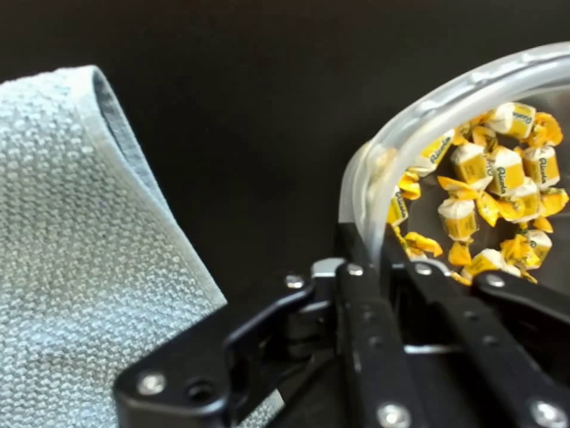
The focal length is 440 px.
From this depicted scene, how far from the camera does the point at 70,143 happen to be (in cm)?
14.8

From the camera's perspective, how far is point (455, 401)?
0.08 metres

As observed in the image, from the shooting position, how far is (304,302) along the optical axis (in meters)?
0.12

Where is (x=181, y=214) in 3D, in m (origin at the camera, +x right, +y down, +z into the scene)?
(-0.046, 0.000, 0.196)

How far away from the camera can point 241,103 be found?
0.617 ft

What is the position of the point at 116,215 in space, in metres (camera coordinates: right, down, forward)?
(-0.067, 0.001, 0.174)

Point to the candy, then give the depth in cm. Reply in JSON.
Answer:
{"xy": [506, 172], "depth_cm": 20.0}

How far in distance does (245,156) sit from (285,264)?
0.194ft

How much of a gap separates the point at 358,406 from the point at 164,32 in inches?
6.11

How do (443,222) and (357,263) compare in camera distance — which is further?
(443,222)

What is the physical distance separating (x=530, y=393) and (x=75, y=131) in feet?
0.48

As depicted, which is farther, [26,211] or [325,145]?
[325,145]

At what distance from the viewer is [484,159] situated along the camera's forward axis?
0.20 metres

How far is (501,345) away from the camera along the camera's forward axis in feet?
0.29

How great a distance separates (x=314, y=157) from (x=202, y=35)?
0.235ft

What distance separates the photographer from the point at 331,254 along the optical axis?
0.22m

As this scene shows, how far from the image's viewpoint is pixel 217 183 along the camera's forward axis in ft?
0.64

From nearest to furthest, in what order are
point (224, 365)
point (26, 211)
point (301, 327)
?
point (224, 365) < point (301, 327) < point (26, 211)
